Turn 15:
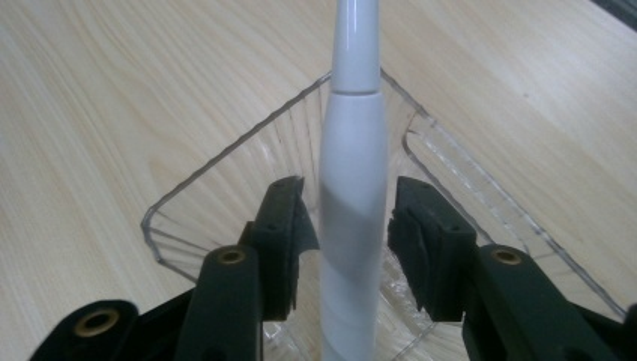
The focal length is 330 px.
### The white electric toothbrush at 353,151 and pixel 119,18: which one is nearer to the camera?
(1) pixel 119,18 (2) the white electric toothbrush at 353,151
2

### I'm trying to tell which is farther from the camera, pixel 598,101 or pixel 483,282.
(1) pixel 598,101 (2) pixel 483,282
1

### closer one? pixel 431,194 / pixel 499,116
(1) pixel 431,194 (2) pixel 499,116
1

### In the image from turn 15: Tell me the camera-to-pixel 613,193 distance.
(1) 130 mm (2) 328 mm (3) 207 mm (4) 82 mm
3

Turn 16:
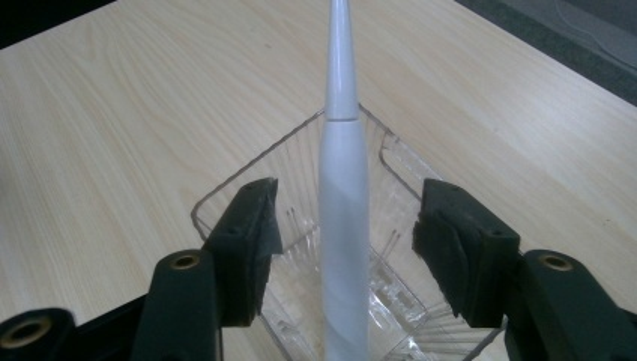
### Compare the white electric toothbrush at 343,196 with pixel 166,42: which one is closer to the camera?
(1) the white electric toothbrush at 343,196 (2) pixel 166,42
1

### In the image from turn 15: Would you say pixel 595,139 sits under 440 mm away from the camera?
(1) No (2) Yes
2

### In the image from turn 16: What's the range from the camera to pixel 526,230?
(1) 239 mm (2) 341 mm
1

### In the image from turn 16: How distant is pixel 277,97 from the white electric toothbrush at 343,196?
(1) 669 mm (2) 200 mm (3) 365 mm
2

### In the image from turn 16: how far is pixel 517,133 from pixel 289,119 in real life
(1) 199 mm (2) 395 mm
1

